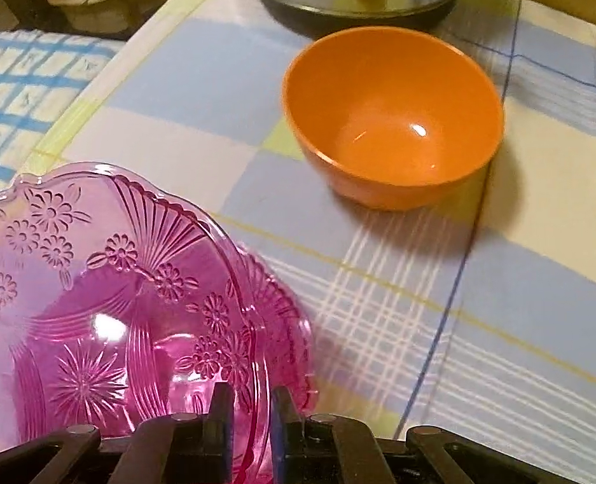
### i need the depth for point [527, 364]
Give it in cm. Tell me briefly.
The camera is 27.2 cm from point [527, 364].

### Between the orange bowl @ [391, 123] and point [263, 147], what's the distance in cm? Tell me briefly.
About 10.3 cm.

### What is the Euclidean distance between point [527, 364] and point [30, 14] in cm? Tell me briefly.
Roughly 208.9 cm.

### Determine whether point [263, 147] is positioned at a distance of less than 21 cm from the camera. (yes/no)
no

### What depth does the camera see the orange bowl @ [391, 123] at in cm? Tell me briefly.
I'd estimate 36.0 cm.

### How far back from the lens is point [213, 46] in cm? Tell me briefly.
Estimated at 44.4 cm.

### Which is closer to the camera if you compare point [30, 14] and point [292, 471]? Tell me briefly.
Point [292, 471] is closer to the camera.

